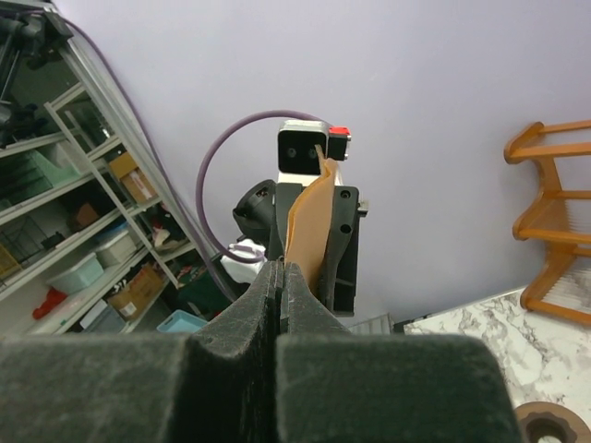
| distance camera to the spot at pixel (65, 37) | 66.0cm |
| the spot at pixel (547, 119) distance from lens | 64.3cm |
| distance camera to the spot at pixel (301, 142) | 30.5cm |
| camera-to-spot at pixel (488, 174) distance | 70.0cm |
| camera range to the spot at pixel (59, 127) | 232.6cm |
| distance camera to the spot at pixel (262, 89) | 69.4cm |
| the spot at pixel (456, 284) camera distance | 81.1cm |
